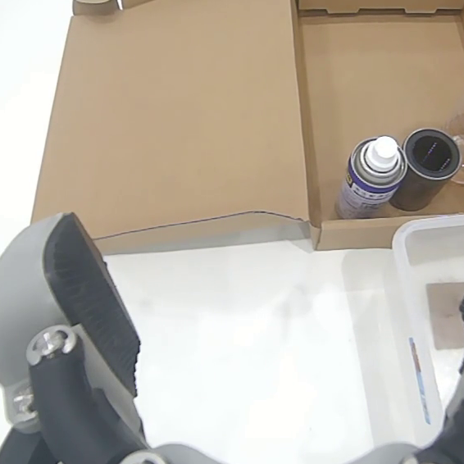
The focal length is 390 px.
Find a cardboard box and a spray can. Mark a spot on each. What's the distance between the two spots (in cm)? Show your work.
Cardboard box: at (211, 106), depth ≈ 37.6 cm
Spray can: at (378, 161), depth ≈ 28.9 cm
Difference in the image plane ≈ 15.4 cm
Depth difference = 37.6 - 28.9 = 8.7 cm
Distance = √(difference in the image plane² + depth difference²) = √(15.4² + 8.7²) = 17.7 cm
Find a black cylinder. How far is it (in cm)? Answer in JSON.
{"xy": [433, 155], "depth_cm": 34.0}
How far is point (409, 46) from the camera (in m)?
0.458
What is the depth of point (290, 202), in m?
0.321
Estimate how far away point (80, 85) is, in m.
0.428
